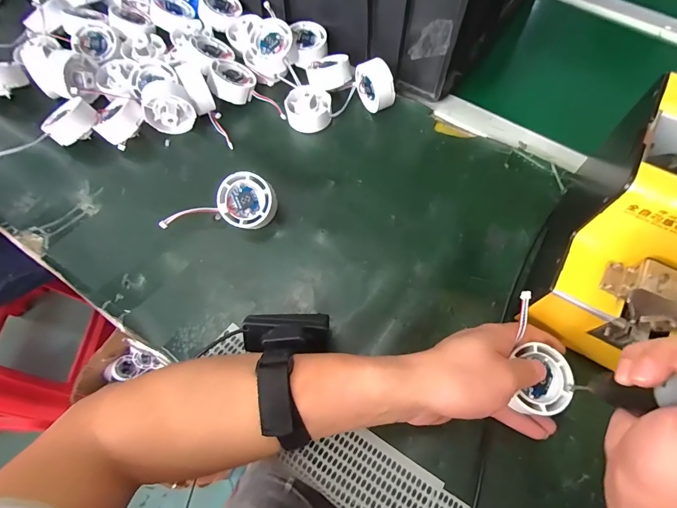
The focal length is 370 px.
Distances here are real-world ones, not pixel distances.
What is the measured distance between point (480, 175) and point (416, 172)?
2.88 inches

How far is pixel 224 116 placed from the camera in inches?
18.56

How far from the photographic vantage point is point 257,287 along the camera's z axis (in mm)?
361

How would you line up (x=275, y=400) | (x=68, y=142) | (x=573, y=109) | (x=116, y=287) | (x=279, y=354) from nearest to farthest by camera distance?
1. (x=275, y=400)
2. (x=279, y=354)
3. (x=116, y=287)
4. (x=68, y=142)
5. (x=573, y=109)

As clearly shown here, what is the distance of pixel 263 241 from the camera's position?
38.6 centimetres

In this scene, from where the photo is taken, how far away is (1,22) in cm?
58.0

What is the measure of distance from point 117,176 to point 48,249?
106 mm

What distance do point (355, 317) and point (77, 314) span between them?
4.164 feet

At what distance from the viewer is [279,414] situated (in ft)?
0.79

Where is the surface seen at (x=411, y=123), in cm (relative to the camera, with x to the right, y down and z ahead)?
(9.2, -16.3, 46.0)

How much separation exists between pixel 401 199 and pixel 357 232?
0.07m

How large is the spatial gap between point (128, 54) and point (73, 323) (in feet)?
3.56

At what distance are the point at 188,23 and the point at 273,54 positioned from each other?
0.446ft

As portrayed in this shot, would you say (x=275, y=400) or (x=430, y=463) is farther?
(x=430, y=463)

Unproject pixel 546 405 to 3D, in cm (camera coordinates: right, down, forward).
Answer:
(16.1, 11.7, 27.5)

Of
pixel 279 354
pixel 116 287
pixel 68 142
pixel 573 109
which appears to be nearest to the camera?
pixel 279 354

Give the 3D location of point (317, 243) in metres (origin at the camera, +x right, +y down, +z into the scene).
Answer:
(-0.021, -0.011, 0.383)

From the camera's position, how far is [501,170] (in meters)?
0.42

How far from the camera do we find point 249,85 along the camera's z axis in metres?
0.46

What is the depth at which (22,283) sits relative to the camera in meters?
0.67

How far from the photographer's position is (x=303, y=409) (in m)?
0.25

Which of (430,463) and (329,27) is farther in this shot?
(329,27)
